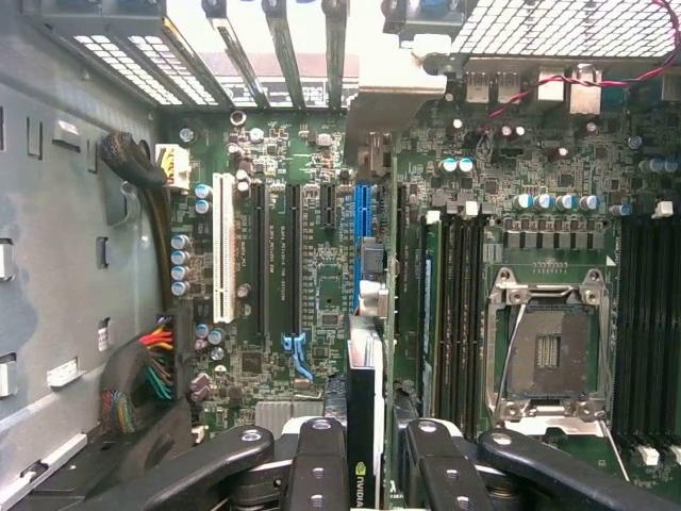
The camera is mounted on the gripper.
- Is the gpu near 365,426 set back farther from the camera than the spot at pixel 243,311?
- no
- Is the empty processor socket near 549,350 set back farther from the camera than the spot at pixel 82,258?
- yes
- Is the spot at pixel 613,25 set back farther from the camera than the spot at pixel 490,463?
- yes
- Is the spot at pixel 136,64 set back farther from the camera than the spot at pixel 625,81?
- no
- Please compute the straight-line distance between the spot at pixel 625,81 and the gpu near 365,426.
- 23.6 centimetres
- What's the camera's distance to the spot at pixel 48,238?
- 15.6 centimetres
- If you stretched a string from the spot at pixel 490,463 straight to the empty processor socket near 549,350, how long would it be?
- 19.0 centimetres
